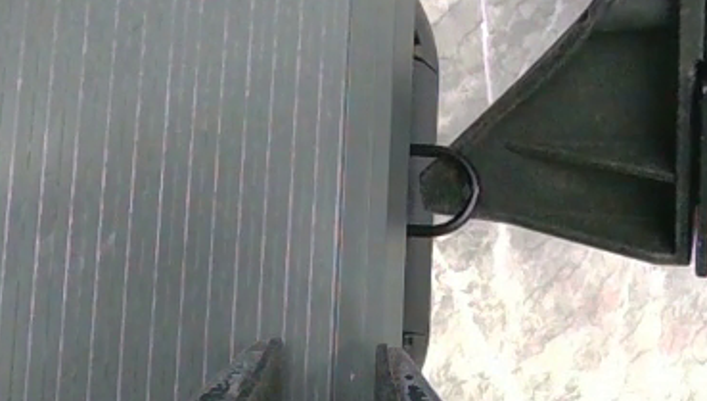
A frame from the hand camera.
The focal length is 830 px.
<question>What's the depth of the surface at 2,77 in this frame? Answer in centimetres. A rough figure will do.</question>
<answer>14 cm</answer>
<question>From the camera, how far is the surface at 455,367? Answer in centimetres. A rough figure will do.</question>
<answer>29 cm</answer>
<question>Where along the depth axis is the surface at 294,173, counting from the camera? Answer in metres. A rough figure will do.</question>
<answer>0.16 m</answer>
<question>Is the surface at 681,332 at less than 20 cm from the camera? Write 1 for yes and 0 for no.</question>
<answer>0</answer>
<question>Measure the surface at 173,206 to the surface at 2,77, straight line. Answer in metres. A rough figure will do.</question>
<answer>0.03 m</answer>
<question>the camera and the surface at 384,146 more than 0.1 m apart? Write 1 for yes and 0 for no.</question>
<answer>1</answer>
